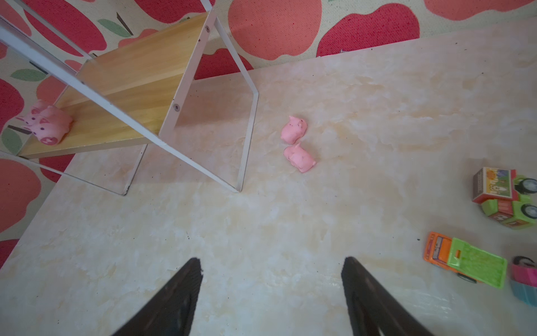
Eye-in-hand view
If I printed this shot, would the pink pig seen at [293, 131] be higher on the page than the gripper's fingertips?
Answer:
yes
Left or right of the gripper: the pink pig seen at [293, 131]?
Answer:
right
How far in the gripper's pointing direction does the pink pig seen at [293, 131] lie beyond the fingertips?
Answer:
about 226 mm
